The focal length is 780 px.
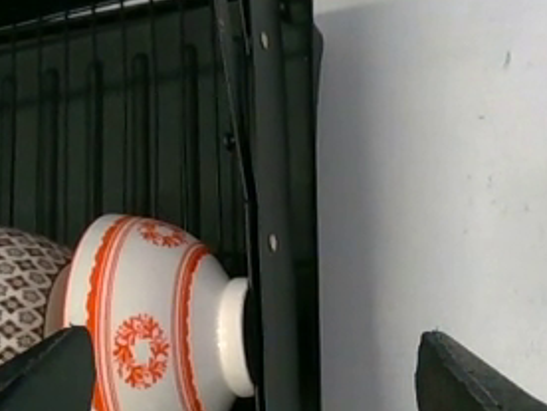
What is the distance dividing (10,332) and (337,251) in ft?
0.59

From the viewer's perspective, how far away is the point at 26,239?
1.132 ft

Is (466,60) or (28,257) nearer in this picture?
(28,257)

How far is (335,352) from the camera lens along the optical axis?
0.41 m

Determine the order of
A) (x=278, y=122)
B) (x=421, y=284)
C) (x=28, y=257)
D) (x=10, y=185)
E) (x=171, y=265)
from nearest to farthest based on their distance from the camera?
(x=171, y=265) < (x=28, y=257) < (x=278, y=122) < (x=421, y=284) < (x=10, y=185)

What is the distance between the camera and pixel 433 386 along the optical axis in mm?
127

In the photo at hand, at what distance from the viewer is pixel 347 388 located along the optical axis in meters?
0.40

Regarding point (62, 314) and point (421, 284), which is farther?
point (421, 284)

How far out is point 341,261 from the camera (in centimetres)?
41.7

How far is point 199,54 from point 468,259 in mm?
183

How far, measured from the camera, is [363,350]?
402mm

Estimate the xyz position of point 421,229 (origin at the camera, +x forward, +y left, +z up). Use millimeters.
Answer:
(408, -77, -13)

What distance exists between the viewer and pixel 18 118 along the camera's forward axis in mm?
467

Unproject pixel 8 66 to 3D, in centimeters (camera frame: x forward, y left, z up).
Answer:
(47.7, 16.0, 8.3)

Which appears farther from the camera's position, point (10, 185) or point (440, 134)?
point (10, 185)

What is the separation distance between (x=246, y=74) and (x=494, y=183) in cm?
14.5

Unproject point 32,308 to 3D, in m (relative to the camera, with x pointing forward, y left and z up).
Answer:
(0.316, 0.098, -0.042)

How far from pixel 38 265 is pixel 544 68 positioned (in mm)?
270

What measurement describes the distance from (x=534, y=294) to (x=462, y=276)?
0.117 feet

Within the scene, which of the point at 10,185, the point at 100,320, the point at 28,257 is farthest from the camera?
the point at 10,185

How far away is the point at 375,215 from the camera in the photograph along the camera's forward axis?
41.8 cm

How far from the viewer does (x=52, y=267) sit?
0.34 m

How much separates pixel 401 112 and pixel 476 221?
0.241 feet
